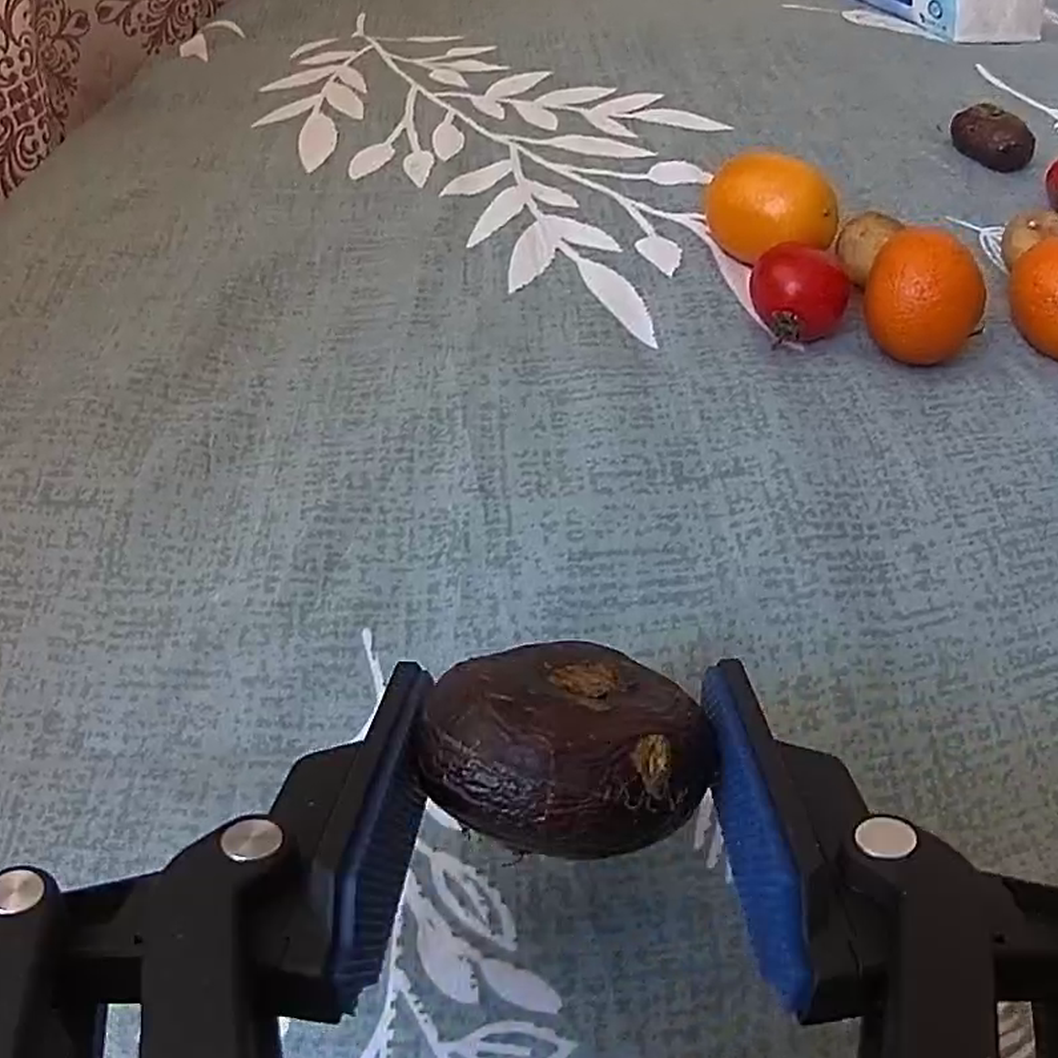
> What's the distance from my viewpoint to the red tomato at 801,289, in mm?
Around 217 millimetres
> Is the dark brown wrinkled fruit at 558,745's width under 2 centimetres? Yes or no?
No
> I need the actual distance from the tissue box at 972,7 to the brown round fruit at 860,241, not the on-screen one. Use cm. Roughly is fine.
Around 32 centimetres
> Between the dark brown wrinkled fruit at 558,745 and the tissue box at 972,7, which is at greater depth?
The tissue box
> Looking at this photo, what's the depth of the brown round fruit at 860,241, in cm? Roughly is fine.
Around 23 centimetres
